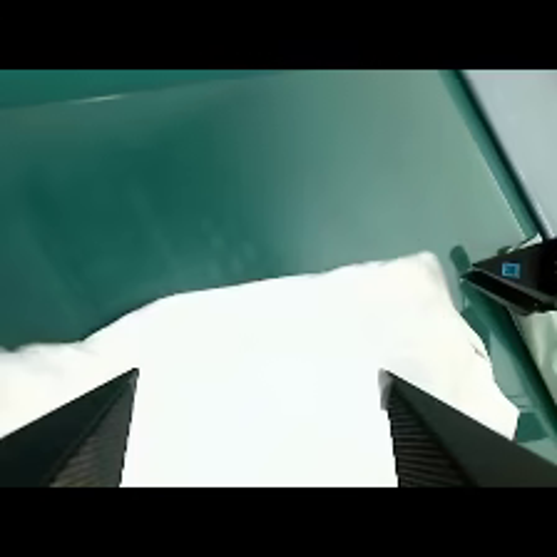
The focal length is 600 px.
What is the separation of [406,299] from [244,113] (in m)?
0.26

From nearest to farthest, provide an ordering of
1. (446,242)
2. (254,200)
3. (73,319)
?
(73,319) → (254,200) → (446,242)

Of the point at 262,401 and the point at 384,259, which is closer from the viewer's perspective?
the point at 262,401

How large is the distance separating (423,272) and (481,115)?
44.1 centimetres

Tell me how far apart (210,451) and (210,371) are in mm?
57

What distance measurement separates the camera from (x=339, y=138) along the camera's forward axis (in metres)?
0.68

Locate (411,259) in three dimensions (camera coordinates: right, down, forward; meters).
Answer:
(0.172, -0.032, 0.679)

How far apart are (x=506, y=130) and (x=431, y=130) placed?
27.3 cm

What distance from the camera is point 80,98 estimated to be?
0.46 meters

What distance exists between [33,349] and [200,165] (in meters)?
0.23

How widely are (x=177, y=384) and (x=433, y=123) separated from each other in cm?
61.5

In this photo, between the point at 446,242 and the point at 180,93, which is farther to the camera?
the point at 446,242

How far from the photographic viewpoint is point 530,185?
1024 mm

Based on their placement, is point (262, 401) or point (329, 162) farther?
point (329, 162)

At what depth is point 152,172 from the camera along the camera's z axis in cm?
48.2

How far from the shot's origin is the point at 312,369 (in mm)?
508

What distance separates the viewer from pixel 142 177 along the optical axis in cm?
47.3

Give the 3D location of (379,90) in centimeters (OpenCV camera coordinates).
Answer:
(15.7, -25.9, 78.4)

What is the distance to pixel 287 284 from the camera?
527mm

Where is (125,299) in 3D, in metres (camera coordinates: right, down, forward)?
(-0.095, 0.008, 0.424)

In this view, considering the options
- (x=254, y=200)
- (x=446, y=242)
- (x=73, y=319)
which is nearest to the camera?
(x=73, y=319)

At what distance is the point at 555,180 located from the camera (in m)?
1.11

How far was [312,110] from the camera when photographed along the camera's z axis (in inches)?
26.15
